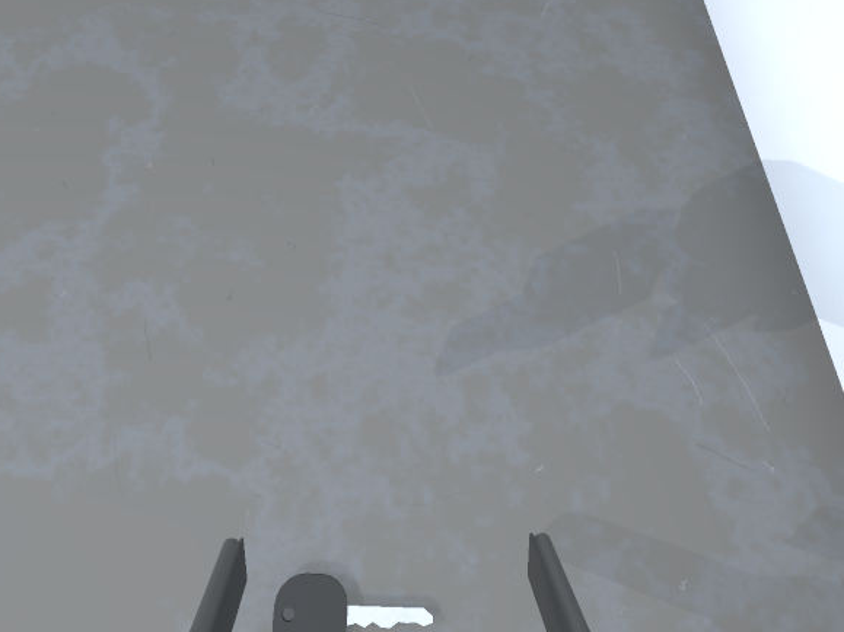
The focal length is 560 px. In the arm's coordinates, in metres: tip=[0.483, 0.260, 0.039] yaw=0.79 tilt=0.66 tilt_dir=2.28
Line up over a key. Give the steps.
Key: at (331, 607)
Where the gripper would land if lowered straight down: (377, 548)
Gap right in the picture ~ -0.016 m
Gap up in the picture ~ -0.017 m
Picture right, in the arm's axes = (cos(yaw), sin(yaw)) = (cos(0.79), sin(0.79)) = (0.704, 0.710)
Picture up, in the arm's axes = (-sin(yaw), cos(yaw)) = (-0.710, 0.704)
Move = gap right * picture right + gap up * picture up = -0.016 * (0.704, 0.710) + (-0.017) * (-0.710, 0.704) = (0.001, -0.023) m
Goal = tip + move = (0.483, 0.260) + (0.001, -0.023) = (0.484, 0.237) m
Distance to move = sqrt(0.001**2 + (-0.023)**2) = 0.023 m
Already lined up (within 0.02 m)? 0.023 >= 0.02, so no
